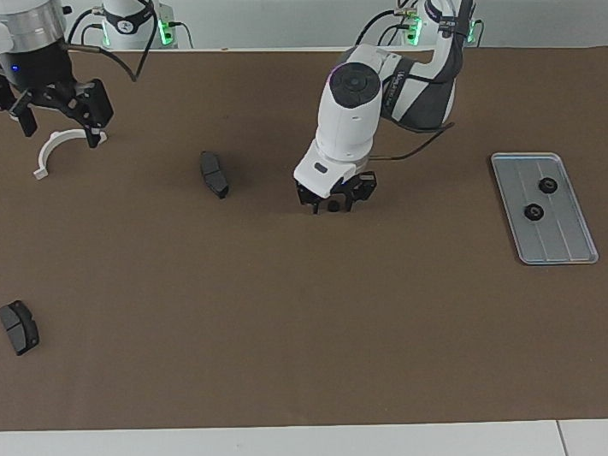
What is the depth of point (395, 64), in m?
0.77
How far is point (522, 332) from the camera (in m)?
0.86
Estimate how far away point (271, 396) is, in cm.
80.0
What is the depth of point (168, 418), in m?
0.78
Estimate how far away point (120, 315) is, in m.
0.87
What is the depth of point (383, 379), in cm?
82.1
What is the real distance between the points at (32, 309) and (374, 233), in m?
0.60
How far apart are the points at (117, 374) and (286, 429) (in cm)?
27.4
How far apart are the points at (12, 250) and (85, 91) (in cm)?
46.9
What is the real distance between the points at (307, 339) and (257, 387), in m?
0.11
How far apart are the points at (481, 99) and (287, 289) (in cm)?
60.9
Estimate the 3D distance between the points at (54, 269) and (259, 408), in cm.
42.7
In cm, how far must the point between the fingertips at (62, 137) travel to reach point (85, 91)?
11.9
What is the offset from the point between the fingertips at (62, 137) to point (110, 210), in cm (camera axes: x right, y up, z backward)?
-3.2, -13.1, -27.5
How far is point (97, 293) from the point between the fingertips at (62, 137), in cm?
31.7
